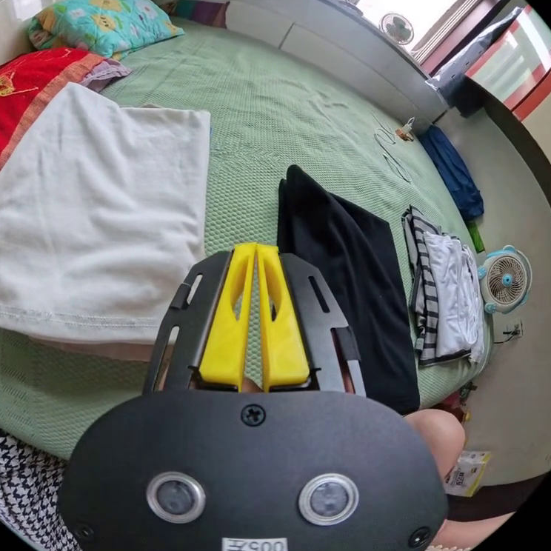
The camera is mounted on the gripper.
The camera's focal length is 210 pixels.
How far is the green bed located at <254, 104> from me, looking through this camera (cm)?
44.2 cm
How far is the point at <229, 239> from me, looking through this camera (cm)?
28.9 cm
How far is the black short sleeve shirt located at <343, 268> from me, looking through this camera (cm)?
36.5 cm
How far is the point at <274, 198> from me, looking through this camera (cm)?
35.1 cm
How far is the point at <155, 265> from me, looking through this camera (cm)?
16.5 cm
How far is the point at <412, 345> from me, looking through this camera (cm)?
40.7 cm
